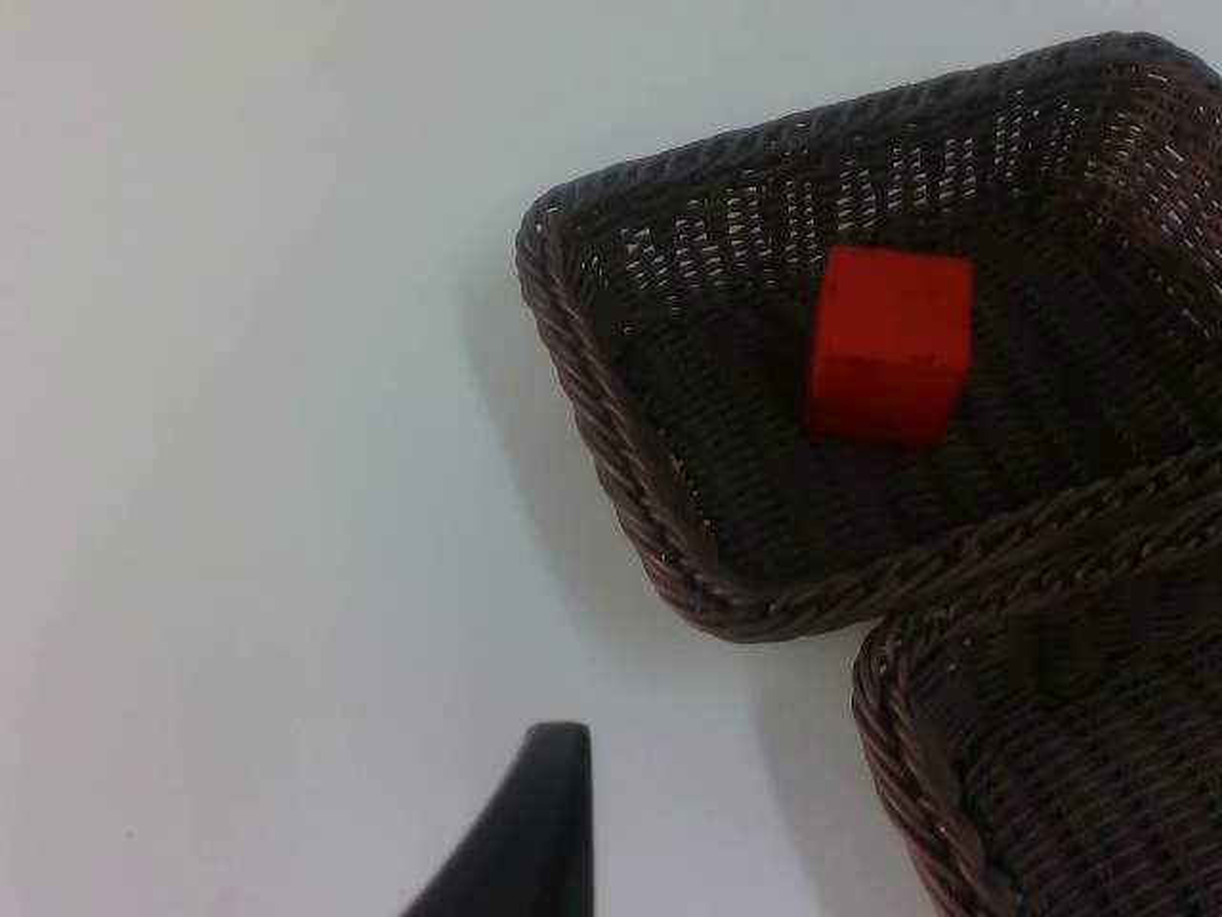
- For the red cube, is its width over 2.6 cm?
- yes
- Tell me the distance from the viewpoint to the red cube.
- about 39.5 cm
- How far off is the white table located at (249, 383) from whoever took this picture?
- about 46.5 cm
